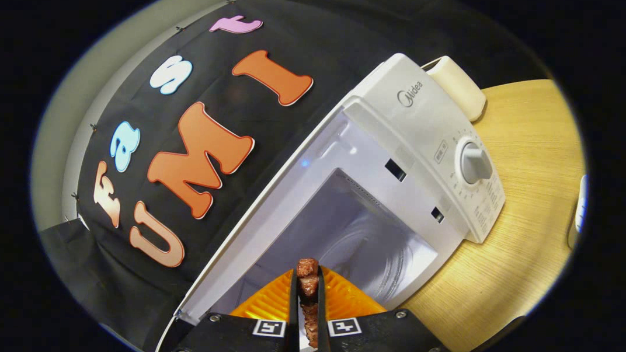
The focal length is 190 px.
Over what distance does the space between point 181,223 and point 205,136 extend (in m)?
0.362

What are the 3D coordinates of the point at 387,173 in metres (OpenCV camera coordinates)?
(0.058, -0.003, 0.138)

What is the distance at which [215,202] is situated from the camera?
0.550 metres

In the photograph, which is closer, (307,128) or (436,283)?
(436,283)

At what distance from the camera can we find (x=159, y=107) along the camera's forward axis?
499 millimetres

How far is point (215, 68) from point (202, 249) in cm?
77.4

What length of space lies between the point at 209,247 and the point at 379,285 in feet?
1.966

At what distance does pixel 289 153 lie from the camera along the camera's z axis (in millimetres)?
571

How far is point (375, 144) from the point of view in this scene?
0.440 ft

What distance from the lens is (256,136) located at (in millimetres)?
555

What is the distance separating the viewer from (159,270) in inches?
19.44

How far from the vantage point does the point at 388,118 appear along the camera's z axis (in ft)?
0.348

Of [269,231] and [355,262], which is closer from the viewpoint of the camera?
[269,231]

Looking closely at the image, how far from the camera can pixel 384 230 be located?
27.5 centimetres

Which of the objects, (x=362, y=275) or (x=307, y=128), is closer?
(x=362, y=275)

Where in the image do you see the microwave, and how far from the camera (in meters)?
[396, 165], 0.137 meters

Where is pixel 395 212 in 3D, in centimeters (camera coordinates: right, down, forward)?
(7.0, 3.4, 14.5)

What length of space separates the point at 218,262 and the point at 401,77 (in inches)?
8.54
